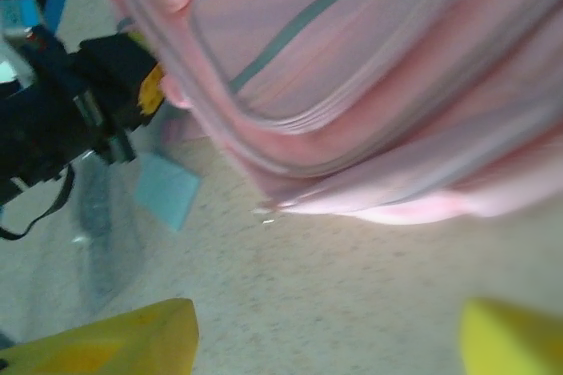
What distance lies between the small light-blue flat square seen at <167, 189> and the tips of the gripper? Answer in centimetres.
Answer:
30.7 centimetres
